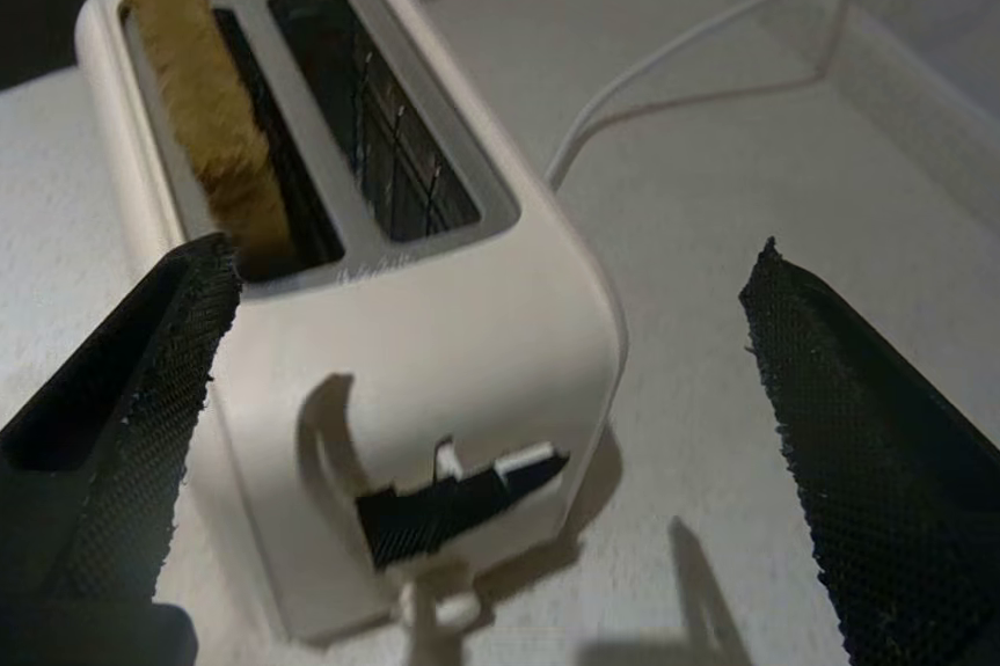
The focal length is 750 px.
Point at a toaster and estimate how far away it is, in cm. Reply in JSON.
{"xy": [420, 367], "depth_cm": 18.5}
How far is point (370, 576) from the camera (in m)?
0.236
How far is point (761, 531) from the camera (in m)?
0.339
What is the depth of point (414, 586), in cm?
25.4
